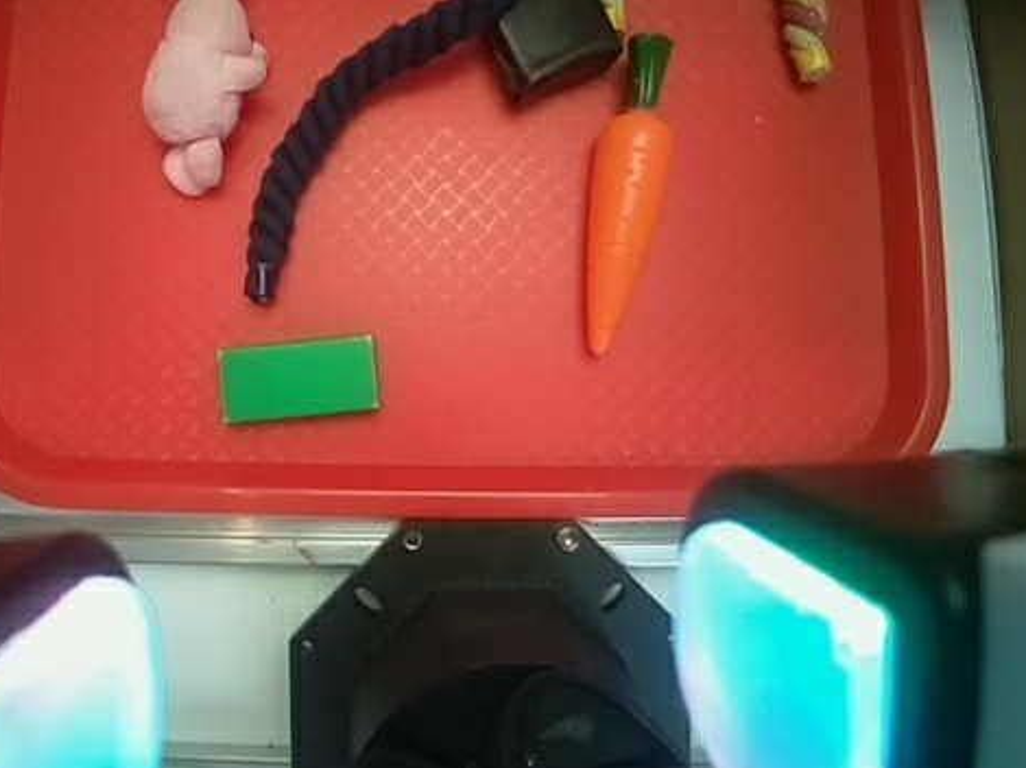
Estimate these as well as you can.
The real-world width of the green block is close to 3 centimeters.
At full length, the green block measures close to 6 centimeters.
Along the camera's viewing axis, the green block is 27 centimeters out.
